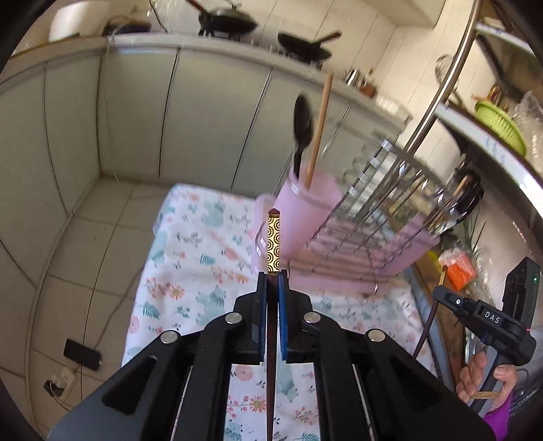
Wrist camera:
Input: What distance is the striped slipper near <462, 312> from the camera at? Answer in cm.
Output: There isn't a striped slipper in this view.
Input: Length of the straight line joining the surface at <118, 311> and the surface at <195, 55>? Answer in cm.
Output: Approximately 98.1 centimeters
Input: Can you tell if the surface at <108, 201> is more than 60 centimeters away from the camera? (yes/no)
Output: Yes
Input: I need the actual distance from the surface at <286, 196> to the pink cup near <307, 217>, not the on-screen one. Answer in cm.
Output: Approximately 3.1 centimeters
